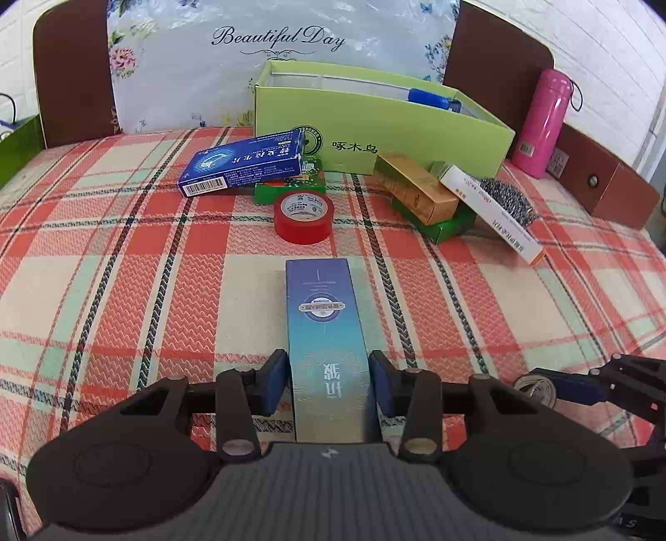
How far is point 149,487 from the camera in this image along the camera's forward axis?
42mm

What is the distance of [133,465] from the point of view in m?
0.047

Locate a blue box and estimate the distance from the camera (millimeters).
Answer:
[244,165], 231 millimeters

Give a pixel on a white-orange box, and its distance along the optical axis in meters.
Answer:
(491, 212), 0.226 meters

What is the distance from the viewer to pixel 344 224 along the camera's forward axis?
0.822 feet

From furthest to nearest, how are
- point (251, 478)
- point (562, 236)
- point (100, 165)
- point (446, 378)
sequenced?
point (562, 236), point (100, 165), point (446, 378), point (251, 478)

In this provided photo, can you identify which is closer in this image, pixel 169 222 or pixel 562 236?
pixel 169 222

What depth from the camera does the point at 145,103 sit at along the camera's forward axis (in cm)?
33.3

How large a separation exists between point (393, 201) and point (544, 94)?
366mm

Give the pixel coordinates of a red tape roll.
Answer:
[304,212]

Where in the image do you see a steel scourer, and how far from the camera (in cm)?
(508, 200), 28.2 cm

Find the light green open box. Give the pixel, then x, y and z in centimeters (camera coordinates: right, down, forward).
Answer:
(375,125), at (4.4, -14.8, 26.5)

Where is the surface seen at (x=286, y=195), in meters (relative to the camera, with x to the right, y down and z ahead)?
(-0.034, -0.069, 0.240)

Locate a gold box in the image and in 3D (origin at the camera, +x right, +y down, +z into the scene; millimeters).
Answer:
(416, 187), at (71, -75, 234)

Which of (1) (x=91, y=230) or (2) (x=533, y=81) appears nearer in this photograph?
(1) (x=91, y=230)

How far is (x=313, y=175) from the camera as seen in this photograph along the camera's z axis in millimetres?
259

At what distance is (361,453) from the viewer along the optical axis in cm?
5.7

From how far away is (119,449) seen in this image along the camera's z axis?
0.166ft

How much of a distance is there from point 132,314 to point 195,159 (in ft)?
0.538

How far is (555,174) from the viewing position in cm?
44.0

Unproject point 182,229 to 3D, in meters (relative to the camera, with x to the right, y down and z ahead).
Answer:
(-0.116, -0.041, 0.224)

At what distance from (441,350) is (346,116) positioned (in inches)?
8.50

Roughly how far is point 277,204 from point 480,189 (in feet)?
0.541
